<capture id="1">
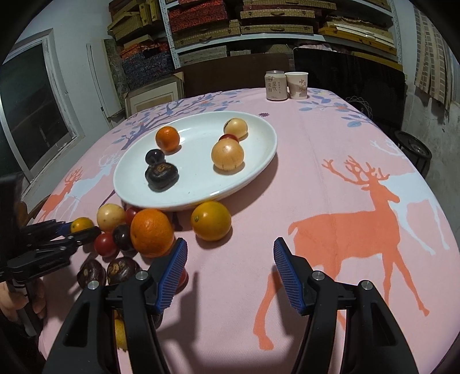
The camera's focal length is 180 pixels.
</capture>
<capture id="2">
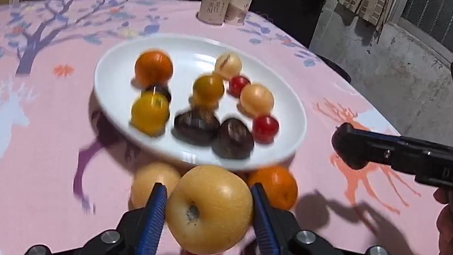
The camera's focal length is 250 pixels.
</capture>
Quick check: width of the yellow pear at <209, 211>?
about 4.2 centimetres
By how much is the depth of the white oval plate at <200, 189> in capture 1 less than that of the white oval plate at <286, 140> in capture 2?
5.4 centimetres
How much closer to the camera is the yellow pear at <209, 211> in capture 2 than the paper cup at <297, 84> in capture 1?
31.4 centimetres
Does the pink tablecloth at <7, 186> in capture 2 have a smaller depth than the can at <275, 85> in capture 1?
yes
